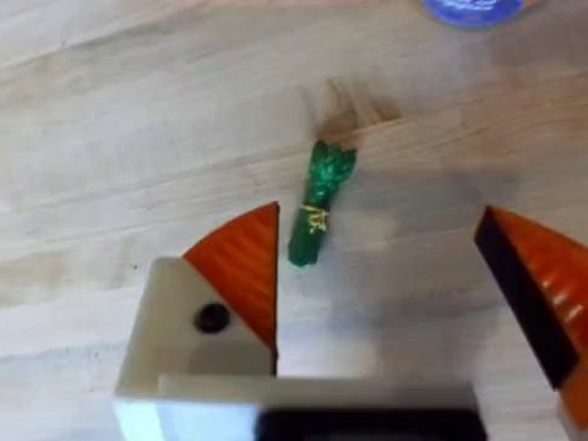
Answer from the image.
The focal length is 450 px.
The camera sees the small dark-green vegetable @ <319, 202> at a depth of 0.352 m.
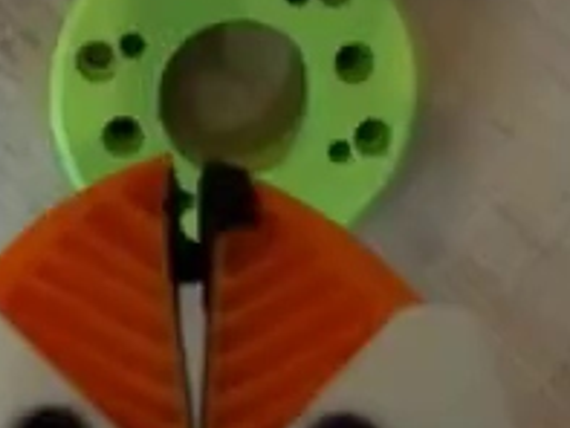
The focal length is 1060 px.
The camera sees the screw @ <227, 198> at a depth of 0.193 m.
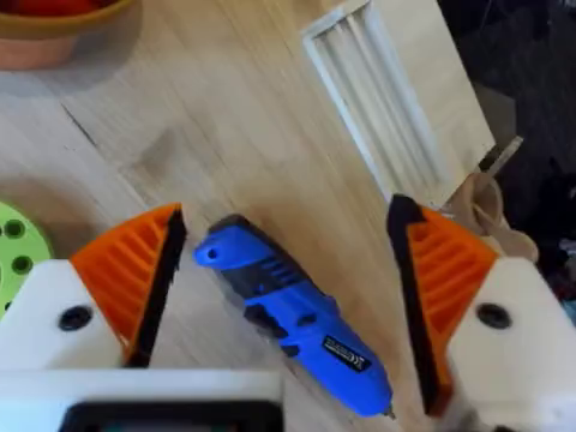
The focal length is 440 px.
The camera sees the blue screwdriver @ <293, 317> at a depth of 0.299 m.
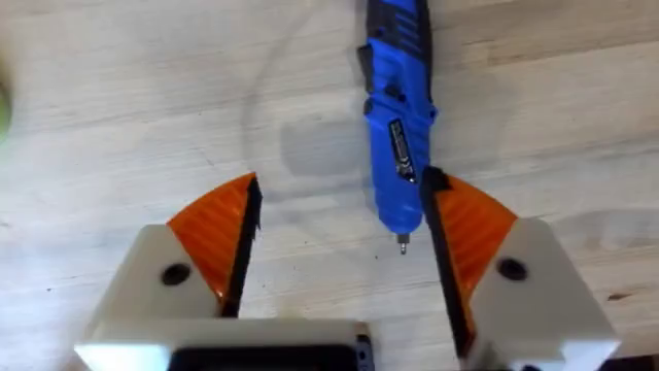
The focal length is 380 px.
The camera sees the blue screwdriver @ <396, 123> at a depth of 0.280 m.
